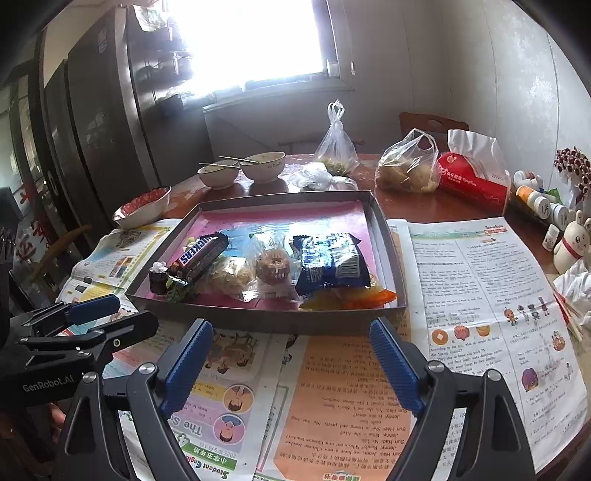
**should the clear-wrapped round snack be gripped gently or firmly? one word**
Gently

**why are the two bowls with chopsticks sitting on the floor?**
They aren't on the floor, they're on the table.

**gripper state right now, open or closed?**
Open

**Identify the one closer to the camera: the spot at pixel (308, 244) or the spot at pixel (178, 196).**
The spot at pixel (308, 244).

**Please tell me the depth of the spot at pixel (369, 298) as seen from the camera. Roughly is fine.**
Approx. 19 cm.

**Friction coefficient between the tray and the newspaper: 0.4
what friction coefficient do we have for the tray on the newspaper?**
The friction coefficient is 0.4.

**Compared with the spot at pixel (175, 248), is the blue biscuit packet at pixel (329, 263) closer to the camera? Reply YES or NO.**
YES.

